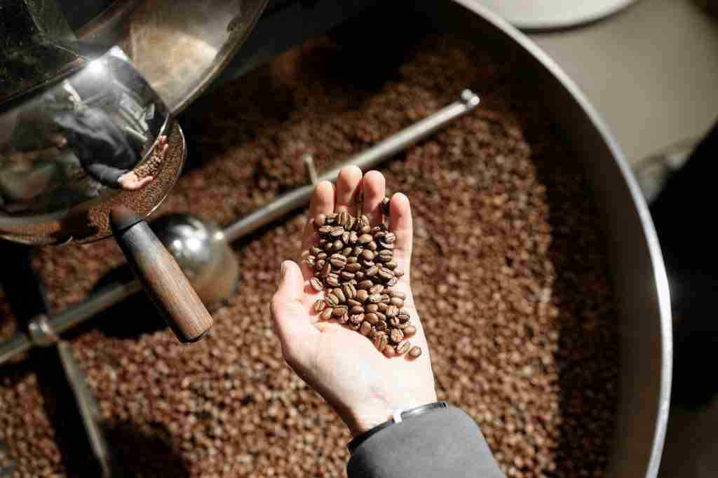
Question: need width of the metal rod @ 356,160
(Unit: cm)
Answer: 1.8

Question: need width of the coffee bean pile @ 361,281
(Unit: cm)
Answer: 7.1

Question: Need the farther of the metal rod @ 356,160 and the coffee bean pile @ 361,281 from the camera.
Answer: metal rod

